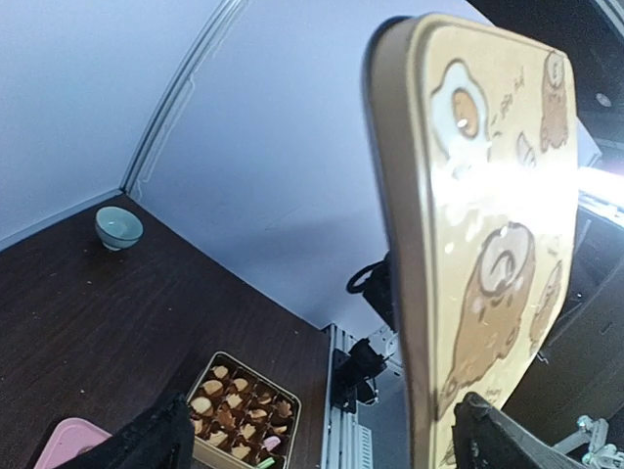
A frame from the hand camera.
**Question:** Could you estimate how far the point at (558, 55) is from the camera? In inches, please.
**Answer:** around 4 inches

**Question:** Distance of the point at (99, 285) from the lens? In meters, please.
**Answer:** around 0.53 meters

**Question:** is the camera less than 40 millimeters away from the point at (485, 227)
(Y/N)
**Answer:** N

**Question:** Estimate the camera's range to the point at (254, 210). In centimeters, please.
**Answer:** around 86 centimeters

